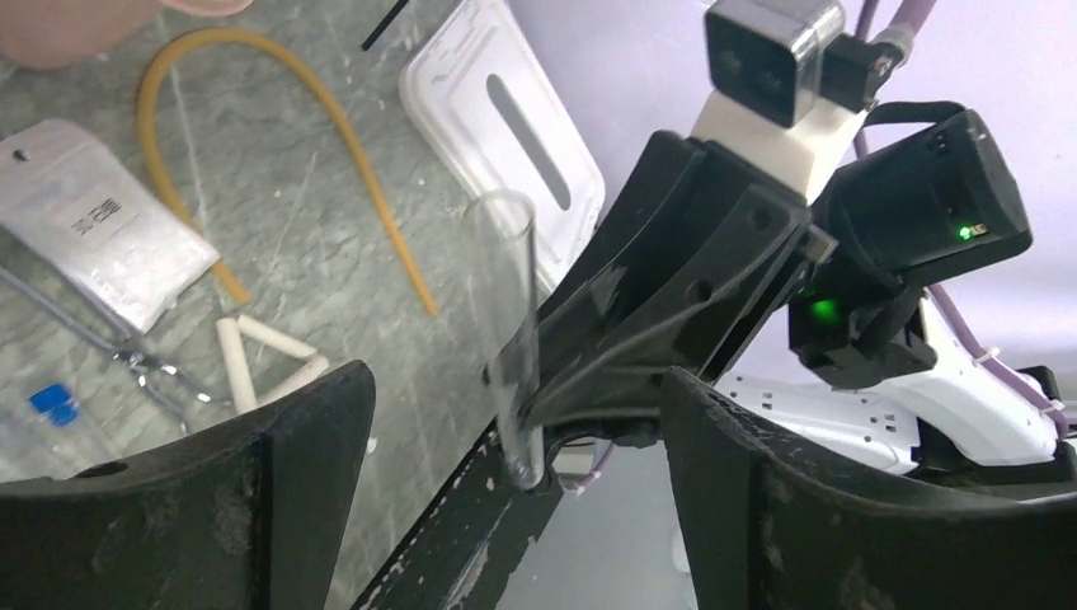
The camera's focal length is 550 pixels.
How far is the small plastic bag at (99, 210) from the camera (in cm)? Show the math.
True size: about 5.7 cm
Opposite edges: (50, 264), (132, 175)
Size in the image = sqrt((132 - 50)^2 + (264 - 175)^2) = 121 px
Depth = focal length * true size / size in the image = 550 * 5.7 / 121 = 25.9 cm
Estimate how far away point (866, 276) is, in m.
0.267
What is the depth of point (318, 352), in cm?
35.5
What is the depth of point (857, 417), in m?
0.466
